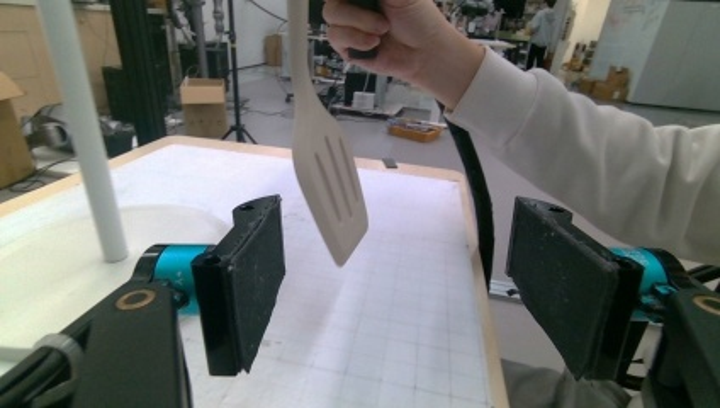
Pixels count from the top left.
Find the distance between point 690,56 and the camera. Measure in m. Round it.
Looks like 4.34m.
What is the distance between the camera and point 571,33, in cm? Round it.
Looks like 500cm.
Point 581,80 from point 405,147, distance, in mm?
Estimated: 3627mm.
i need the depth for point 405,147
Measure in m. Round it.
Close to 2.96m.
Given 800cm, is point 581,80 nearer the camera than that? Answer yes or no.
Yes
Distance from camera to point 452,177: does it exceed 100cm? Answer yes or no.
No
